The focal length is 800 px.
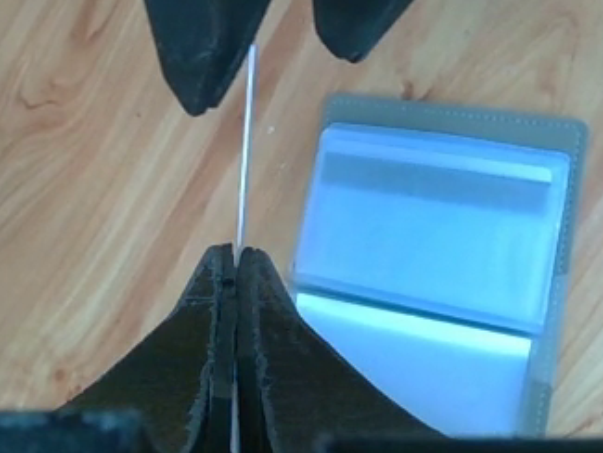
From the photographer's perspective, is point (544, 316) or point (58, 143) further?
point (58, 143)

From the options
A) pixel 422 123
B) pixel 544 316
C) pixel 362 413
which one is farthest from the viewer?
pixel 422 123

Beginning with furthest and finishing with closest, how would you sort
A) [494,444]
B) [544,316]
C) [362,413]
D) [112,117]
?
[112,117] > [544,316] > [362,413] > [494,444]

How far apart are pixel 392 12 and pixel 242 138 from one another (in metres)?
0.184

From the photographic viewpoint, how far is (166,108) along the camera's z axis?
0.359 m

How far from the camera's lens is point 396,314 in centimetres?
30.6

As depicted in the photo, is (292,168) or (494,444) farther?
(292,168)

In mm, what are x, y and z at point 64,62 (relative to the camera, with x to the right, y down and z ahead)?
(-115, -79, 376)

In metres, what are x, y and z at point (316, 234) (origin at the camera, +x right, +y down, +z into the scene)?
(0.005, 0.003, 0.317)

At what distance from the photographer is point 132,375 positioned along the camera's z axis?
0.088 metres

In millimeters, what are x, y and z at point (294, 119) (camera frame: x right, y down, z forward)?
(-4, -46, 342)

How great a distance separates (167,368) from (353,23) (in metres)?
0.108

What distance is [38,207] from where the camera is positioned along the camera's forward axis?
37.2 cm

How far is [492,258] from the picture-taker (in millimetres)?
298

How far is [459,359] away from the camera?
298mm

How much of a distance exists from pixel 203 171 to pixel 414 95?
3.80 inches

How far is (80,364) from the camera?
0.357 m

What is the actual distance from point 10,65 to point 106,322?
0.453ft

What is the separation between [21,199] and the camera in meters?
0.375

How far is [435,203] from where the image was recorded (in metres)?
0.306

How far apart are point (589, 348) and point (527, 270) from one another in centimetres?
3.9

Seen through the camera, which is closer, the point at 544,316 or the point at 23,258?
the point at 544,316

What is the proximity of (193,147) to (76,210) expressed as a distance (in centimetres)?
6.4
